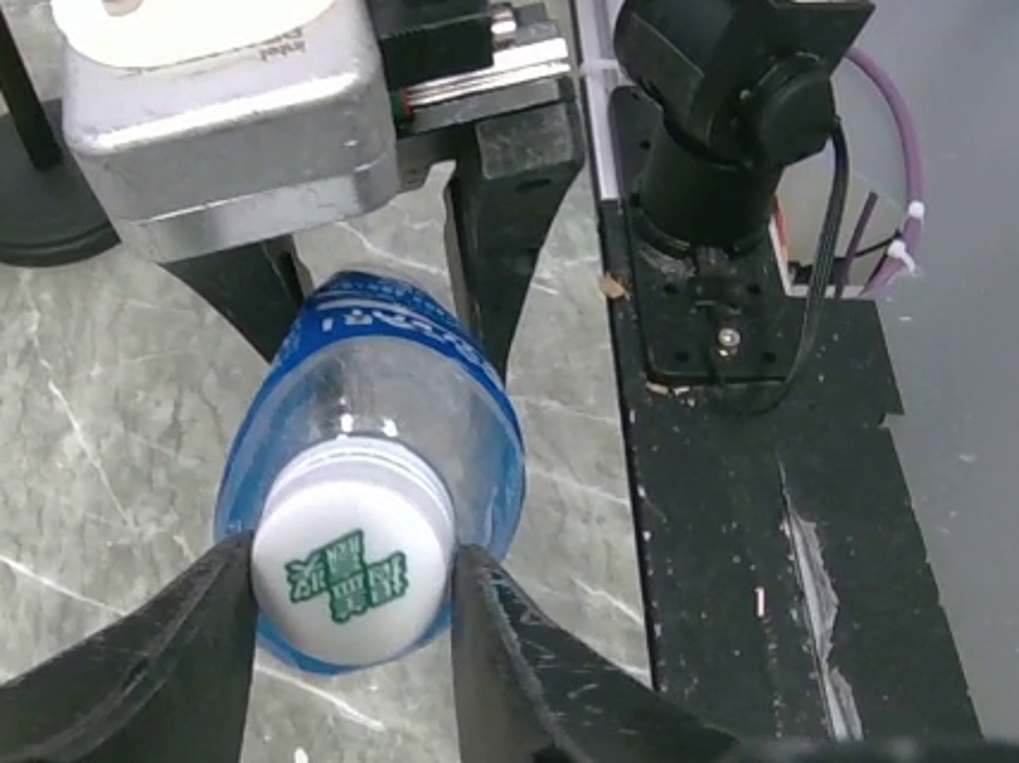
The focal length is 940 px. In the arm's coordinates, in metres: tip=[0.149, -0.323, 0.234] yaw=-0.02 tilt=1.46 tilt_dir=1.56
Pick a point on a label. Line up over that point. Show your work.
Label: pixel (335, 573)
Going straight down, the gripper lands at: (356, 565)
Gap right in the picture ≈ -0.002 m
Gap up in the picture ≈ -0.007 m
Picture right, in the arm's axes = (cos(yaw), sin(yaw)) = (cos(-0.02), sin(-0.02)) = (1.000, -0.020)
Picture up, in the arm's axes = (-sin(yaw), cos(yaw)) = (0.020, 1.000)
Move = gap right × picture right + gap up × picture up = -0.002 × (1.000, -0.020) + (-0.007) × (0.020, 1.000) = (-0.002, -0.007) m
Target = tip + move = (0.149, -0.323) + (-0.002, -0.007) = (0.147, -0.330) m
Distance to move = √((-0.002)² + (-0.007)²) = 0.007 m
Lined up to begin with (within 0.02 m)? 0.007 < 0.02, so yes
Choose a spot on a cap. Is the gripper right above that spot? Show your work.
Cap: pixel (356, 530)
Going straight down, the gripper lands at: (356, 565)
Gap right in the picture ≈ 0.001 m
Gap up in the picture ≈ -0.002 m
Picture right, in the arm's axes = (cos(yaw), sin(yaw)) = (cos(-0.02), sin(-0.02)) = (1.000, -0.020)
Picture up, in the arm's axes = (-sin(yaw), cos(yaw)) = (0.020, 1.000)
Move = gap right × picture right + gap up × picture up = 0.001 × (1.000, -0.020) + (-0.002) × (0.020, 1.000) = (0.001, -0.002) m
Target = tip + move = (0.149, -0.323) + (0.001, -0.002) = (0.150, -0.325) m
Distance to move = √(0.001² + (-0.002)²) = 0.002 m
Lined up (within 0.02 m)? 0.002 < 0.02, so yes
